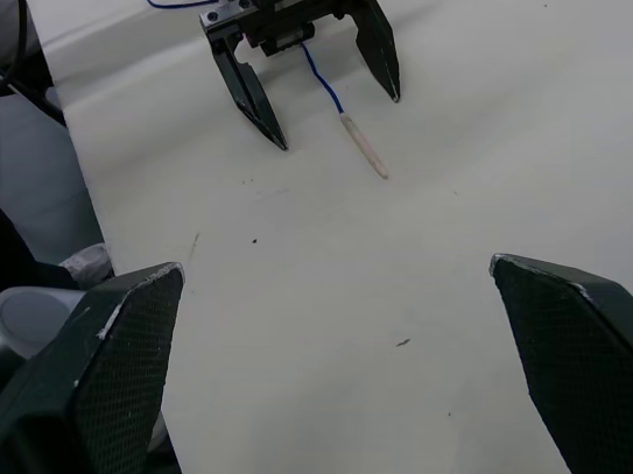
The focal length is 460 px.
Prompt: Checking: how far is the spot at pixel (620, 297) from the spot at pixel (106, 232), in mm?
Response: ~240 millimeters.

Prompt: Check the photo: how much farther is the spot at pixel (506, 256) than the spot at pixel (605, 467), in mm?
Response: ~32 millimeters.

Prompt: Where along the depth axis is the spot at pixel (380, 85), counting from the camera, in mm?
Response: ~283 millimeters.

Prompt: Has the spot at pixel (125, 349) got more than 130 millimeters of space between it and the camera? Return a boolean.
Response: False

Prompt: how far between the spot at pixel (125, 349) and the spot at pixel (380, 85)
Measure in mm.
Response: ~252 millimeters.

